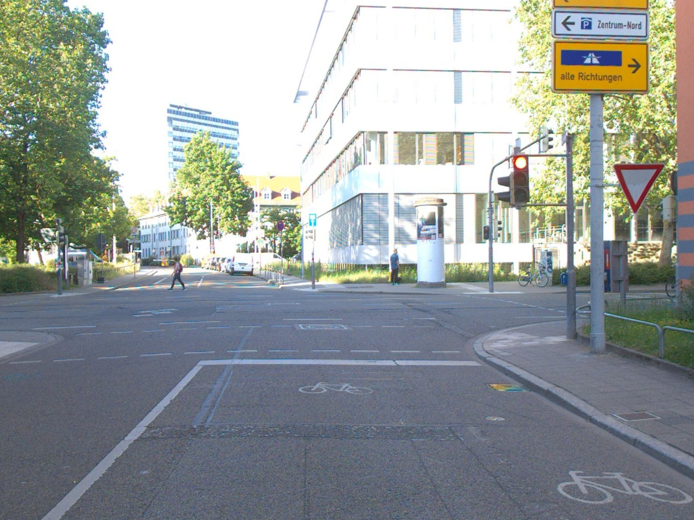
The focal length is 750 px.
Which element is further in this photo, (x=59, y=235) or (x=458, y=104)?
(x=458, y=104)

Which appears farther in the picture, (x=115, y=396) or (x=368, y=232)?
(x=368, y=232)

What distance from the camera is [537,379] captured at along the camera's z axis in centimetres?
959

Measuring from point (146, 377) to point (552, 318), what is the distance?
37.7ft

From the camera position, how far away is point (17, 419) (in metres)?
7.68

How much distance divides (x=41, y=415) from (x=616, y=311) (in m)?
9.25

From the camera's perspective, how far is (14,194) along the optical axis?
40.3 m

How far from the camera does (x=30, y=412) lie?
7.96 metres

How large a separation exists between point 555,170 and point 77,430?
114 ft

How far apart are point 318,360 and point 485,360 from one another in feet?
8.70

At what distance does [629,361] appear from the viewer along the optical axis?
10.4 meters

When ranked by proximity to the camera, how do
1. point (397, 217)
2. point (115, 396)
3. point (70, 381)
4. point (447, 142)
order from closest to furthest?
point (115, 396), point (70, 381), point (397, 217), point (447, 142)

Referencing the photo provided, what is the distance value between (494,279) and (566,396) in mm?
32489

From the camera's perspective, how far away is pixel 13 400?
887 cm

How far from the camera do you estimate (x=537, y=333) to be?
48.9 feet

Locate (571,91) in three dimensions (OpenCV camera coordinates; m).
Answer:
(3.37, -2.41, 11.21)

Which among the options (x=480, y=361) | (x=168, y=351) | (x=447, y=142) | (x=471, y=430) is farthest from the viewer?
(x=447, y=142)

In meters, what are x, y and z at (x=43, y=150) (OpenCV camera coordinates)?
(-15.26, -5.23, 37.39)

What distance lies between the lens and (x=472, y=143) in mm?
48165

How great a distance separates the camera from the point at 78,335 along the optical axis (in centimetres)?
1623

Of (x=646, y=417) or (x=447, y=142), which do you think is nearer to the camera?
(x=646, y=417)

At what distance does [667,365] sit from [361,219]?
38.1 m

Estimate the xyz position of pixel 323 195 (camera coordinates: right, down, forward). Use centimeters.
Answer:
(-226, -598, 7180)
